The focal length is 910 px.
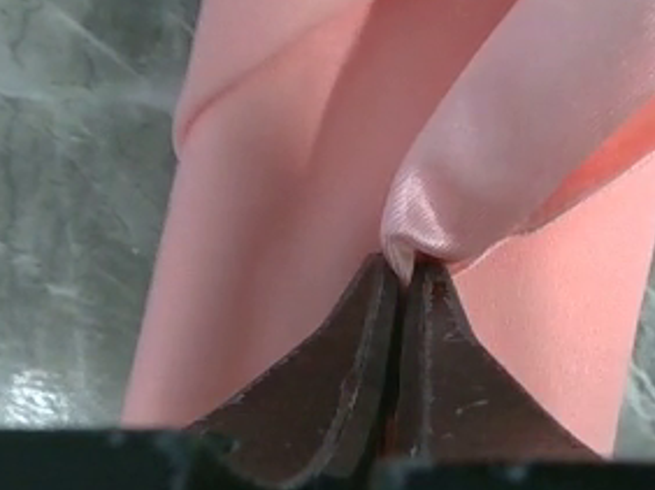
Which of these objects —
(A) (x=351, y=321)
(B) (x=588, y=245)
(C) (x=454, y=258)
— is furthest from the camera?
(B) (x=588, y=245)

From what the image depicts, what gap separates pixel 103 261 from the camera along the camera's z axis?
157 mm

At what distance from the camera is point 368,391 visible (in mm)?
93

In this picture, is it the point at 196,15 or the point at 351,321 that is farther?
the point at 196,15

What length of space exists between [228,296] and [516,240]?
0.164 ft

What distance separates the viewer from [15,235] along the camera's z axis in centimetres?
15.4

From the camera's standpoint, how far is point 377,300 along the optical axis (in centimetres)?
12.3

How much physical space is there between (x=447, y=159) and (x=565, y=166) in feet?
0.057

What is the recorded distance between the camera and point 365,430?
8.3 centimetres

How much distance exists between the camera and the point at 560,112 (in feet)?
0.409

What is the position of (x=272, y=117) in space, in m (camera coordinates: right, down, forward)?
(-0.008, -0.020, 0.146)

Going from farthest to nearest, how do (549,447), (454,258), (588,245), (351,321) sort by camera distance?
(588,245) > (454,258) > (351,321) > (549,447)

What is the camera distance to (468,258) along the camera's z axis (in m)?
0.136

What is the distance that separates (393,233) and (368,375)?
1.63 inches

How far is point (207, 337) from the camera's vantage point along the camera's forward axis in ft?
0.502

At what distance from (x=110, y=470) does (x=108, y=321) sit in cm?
12.7

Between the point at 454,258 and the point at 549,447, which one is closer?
the point at 549,447

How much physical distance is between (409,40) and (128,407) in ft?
0.250

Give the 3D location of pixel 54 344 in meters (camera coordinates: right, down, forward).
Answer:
(-0.045, 0.016, 0.159)

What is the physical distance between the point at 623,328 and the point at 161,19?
0.100 m

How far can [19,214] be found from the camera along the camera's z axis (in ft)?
0.504

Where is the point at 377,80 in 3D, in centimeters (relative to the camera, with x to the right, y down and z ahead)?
(0.8, -2.7, 14.7)
